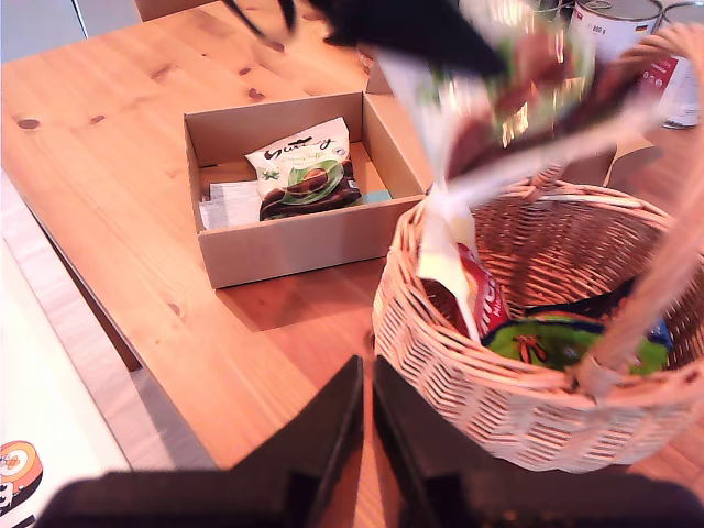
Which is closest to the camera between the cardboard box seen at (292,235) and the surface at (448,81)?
The surface at (448,81).

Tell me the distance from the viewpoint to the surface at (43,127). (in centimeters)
Around 63.7 centimeters.

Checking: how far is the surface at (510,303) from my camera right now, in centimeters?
Around 43.0 centimeters.

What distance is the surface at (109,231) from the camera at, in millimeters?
Around 503 millimeters.

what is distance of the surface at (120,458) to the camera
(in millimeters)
Around 331 millimeters.

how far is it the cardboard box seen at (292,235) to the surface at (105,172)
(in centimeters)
Around 29.5 centimeters.

